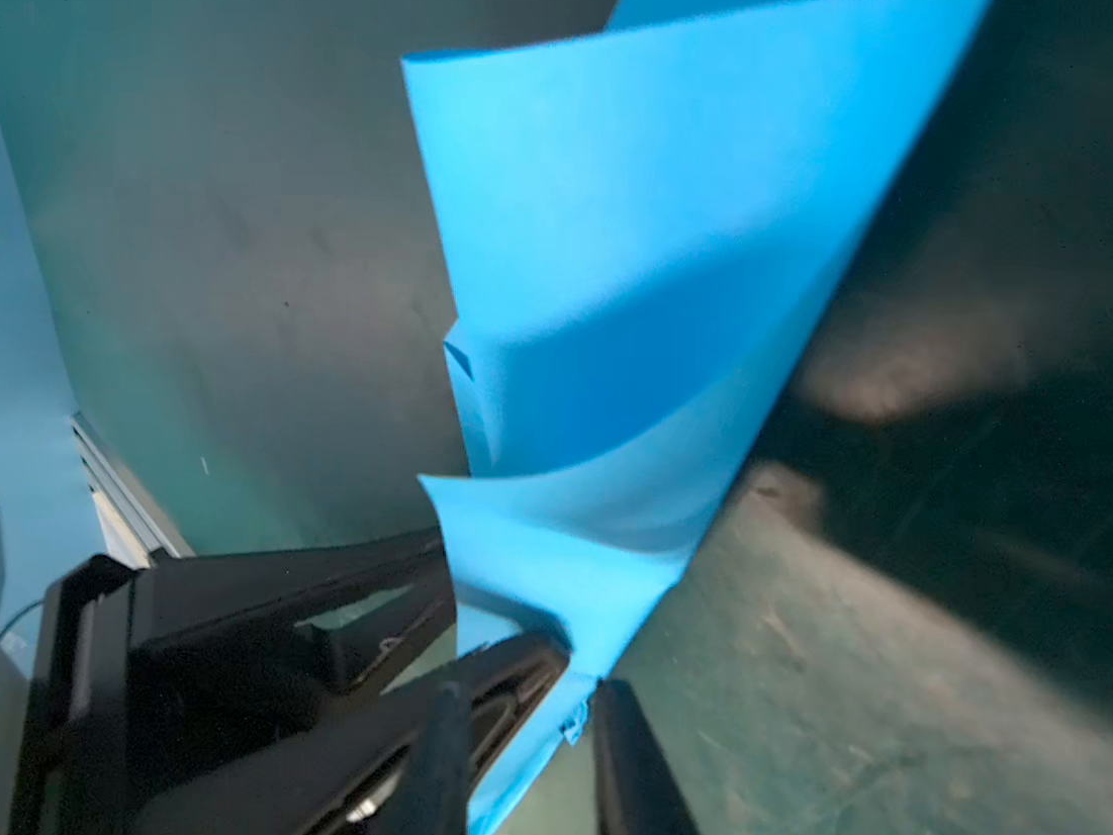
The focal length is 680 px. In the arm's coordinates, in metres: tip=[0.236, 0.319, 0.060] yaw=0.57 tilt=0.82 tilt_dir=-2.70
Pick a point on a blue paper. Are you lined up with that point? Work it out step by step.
Blue paper: at (665, 164)
Where the gripper would land if lowered vertically: (678, 575)
Gap right in the image ≈ -0.003 m
Gap up in the image ≈ 0.069 m
Image right, in the arm's axes = (cos(yaw), sin(yaw)) = (cos(0.57), sin(0.57)) = (0.842, 0.540)
Image up, in the arm's axes = (-sin(yaw), cos(yaw)) = (-0.540, 0.842)
Move = gap right * image right + gap up * image up = -0.003 * (0.842, 0.540) + 0.069 * (-0.540, 0.842) = (-0.040, 0.056) m
New position = tip + move = (0.236, 0.319) + (-0.040, 0.056) = (0.196, 0.375) m
Distance to move = sqrt((-0.040)^2 + 0.056^2) = 0.069 m
Lined up (within 0.02 m)? 0.069 >= 0.02, so no
